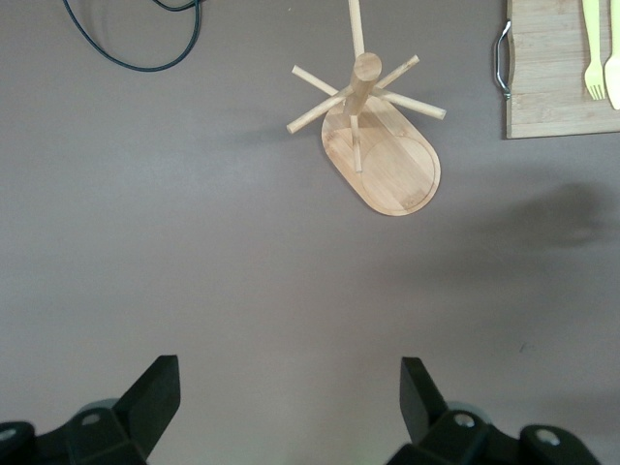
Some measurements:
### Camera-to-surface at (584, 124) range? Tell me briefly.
Estimated at 58.1cm.

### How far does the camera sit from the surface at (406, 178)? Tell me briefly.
The surface at (406, 178) sits about 60.9cm away.

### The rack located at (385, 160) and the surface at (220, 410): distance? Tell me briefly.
Just about 53.5cm.

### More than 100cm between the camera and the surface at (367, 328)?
no

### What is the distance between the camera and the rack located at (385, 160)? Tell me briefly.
That's 60.6cm.

